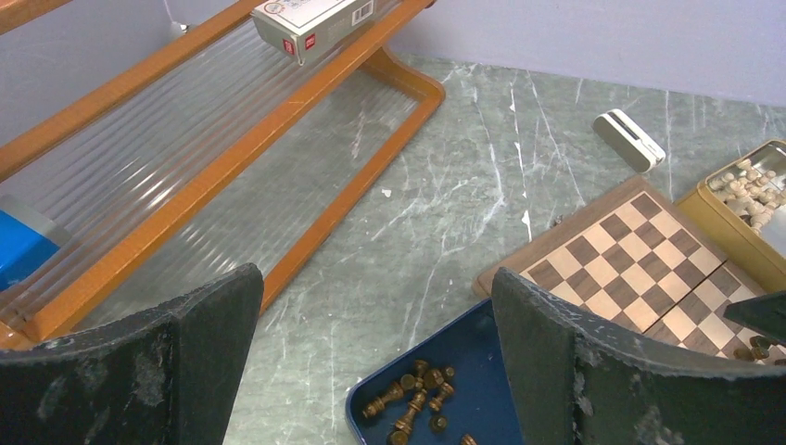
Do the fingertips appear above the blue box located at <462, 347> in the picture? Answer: yes
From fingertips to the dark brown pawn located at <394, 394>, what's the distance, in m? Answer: 0.259
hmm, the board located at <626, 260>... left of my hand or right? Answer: right
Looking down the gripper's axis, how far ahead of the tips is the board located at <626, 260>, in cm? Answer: 18.1
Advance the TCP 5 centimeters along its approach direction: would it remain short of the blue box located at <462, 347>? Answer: yes
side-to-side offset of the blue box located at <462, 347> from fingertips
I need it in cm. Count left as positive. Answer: -7.9
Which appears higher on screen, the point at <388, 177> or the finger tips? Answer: the point at <388, 177>
